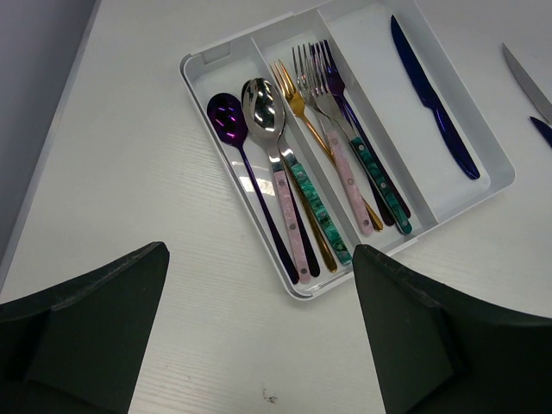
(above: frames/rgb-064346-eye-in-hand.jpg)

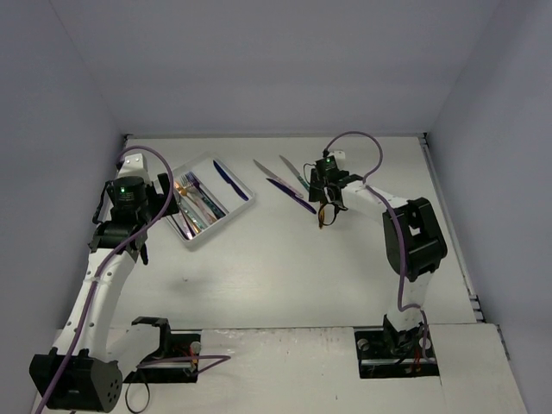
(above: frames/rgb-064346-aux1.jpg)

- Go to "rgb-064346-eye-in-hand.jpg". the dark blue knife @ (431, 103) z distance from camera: 381 mm
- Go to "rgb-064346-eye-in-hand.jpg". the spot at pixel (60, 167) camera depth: 351 mm
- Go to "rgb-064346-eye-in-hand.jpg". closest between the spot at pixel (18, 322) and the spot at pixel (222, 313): the spot at pixel (18, 322)
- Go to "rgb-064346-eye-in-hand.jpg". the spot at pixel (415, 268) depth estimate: 357 mm
